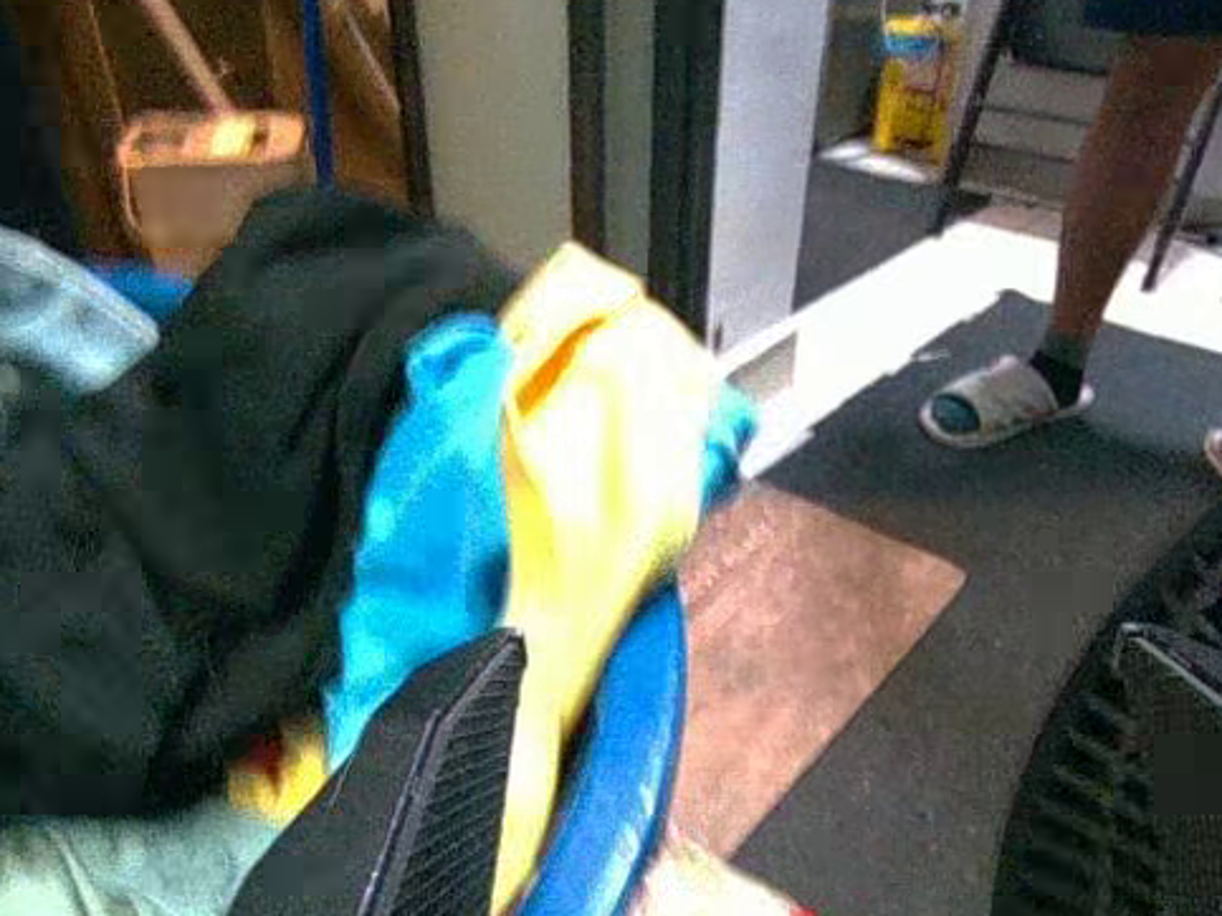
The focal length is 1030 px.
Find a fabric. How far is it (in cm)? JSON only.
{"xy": [611, 390], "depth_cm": 19.7}
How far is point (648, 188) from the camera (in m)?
1.043
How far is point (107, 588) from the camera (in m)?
0.225
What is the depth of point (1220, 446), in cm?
124.0
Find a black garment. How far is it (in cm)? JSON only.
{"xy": [137, 621], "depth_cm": 22.2}
